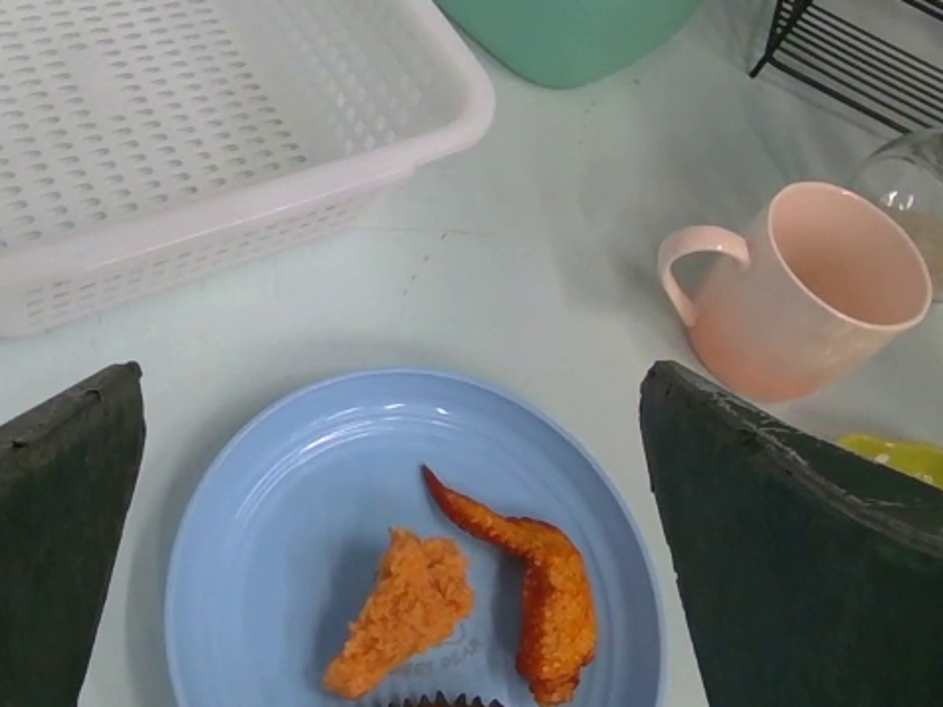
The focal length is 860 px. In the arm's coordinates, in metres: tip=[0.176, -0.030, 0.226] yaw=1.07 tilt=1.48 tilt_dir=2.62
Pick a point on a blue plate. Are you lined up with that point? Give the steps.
Blue plate: pixel (310, 488)
Where the gripper would land if lowered straight down: (267, 646)
Error right in the picture ≈ 0.013 m
Error up in the picture ≈ 0.064 m
Picture right, in the arm's axes = (cos(yaw), sin(yaw)) = (cos(1.07), sin(1.07)) = (0.480, 0.877)
Picture up, in the arm's axes = (-sin(yaw), cos(yaw)) = (-0.877, 0.480)
Move = error right × picture right + error up × picture up = 0.013 × (0.480, 0.877) + 0.064 × (-0.877, 0.480) = (-0.050, 0.042) m
Target = tip + move = (0.176, -0.030) + (-0.050, 0.042) = (0.126, 0.012) m
Distance to move = √((-0.050)² + 0.042²) = 0.065 m
Lined up (within 0.02 m)? 0.065 ≥ 0.02, so no
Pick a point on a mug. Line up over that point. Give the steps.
Mug: pixel (769, 286)
Where the gripper would land if lowered straight down: (267, 646)
Error right in the picture ≈ 0.215 m
Error up in the picture ≈ 0.154 m
Picture right, in the arm's axes = (cos(yaw), sin(yaw)) = (cos(1.07), sin(1.07)) = (0.480, 0.877)
Picture up, in the arm's axes = (-sin(yaw), cos(yaw)) = (-0.877, 0.480)
Move = error right × picture right + error up × picture up = 0.215 × (0.480, 0.877) + 0.154 × (-0.877, 0.480) = (-0.032, 0.262) m
Target = tip + move = (0.176, -0.030) + (-0.032, 0.262) = (0.144, 0.232) m
Distance to move = √((-0.032)² + 0.262²) = 0.264 m
Lined up before moving (within 0.02 m)? 0.264 ≥ 0.02, so no
